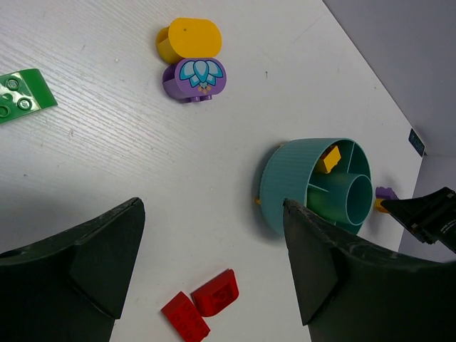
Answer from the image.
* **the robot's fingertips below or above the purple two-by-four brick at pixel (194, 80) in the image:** below
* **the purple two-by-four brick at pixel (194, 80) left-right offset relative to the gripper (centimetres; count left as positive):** 2.6
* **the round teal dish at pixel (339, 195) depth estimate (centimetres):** 32.5
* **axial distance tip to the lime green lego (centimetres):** 10.5
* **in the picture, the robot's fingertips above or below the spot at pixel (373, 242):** above
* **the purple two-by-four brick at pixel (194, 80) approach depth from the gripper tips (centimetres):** 17.6
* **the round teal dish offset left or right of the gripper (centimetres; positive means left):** -14.1
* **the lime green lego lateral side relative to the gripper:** left
